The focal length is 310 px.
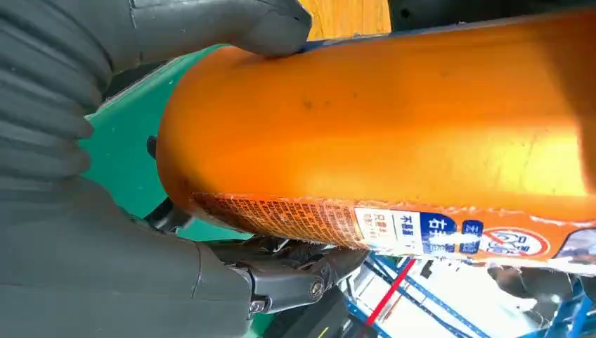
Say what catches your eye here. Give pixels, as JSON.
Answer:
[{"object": "bottle", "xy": [393, 120]}]

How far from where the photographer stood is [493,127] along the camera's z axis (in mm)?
69
